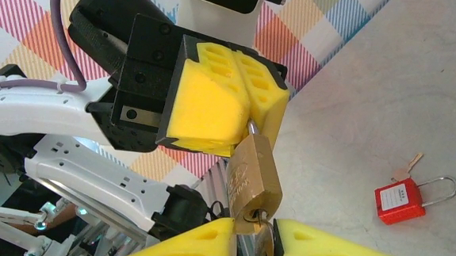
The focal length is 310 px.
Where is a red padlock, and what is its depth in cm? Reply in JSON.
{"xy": [399, 202], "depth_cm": 34.0}
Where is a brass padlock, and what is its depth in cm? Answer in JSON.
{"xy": [254, 190], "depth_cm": 9.2}
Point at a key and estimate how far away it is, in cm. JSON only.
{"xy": [400, 174], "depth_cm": 38.7}
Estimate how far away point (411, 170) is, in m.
0.381
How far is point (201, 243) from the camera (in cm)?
7.4
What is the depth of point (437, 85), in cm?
44.2
